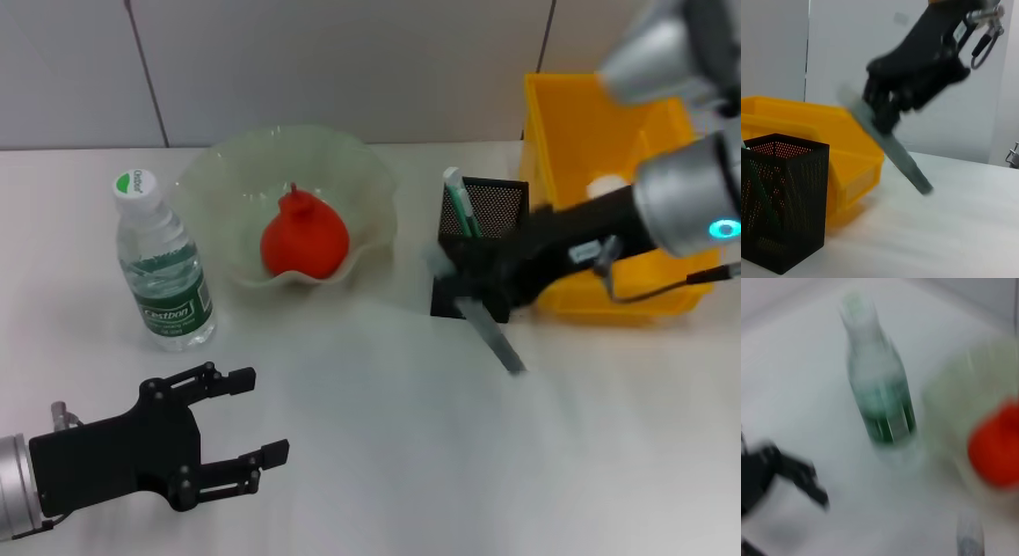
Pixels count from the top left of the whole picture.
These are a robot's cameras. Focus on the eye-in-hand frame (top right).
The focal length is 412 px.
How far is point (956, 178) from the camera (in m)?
0.678
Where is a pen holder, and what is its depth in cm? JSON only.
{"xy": [777, 203], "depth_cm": 36.4}
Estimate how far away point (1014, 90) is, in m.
2.161
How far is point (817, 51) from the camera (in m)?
0.885
